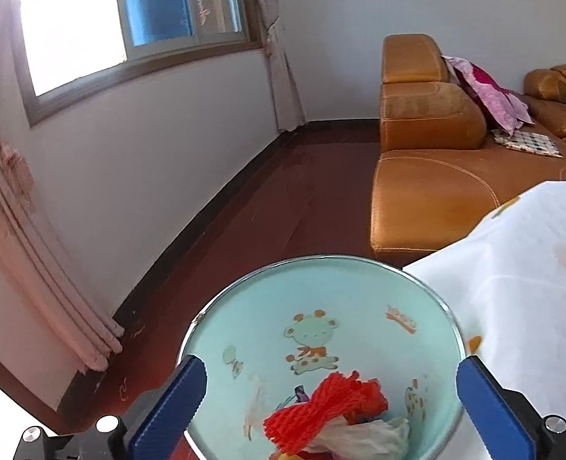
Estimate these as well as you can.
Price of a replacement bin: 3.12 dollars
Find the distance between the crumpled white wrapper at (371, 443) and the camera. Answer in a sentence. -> The depth is 0.7 ft.
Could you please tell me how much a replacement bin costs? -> A replacement bin costs 3.12 dollars.
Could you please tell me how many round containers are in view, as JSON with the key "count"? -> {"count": 1}
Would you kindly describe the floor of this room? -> The floor is smooth and dark reddish-brown.
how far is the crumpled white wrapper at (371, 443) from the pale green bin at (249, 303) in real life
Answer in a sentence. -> I get 0.6 ft.
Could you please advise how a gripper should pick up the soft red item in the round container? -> Pinch it gently from above.
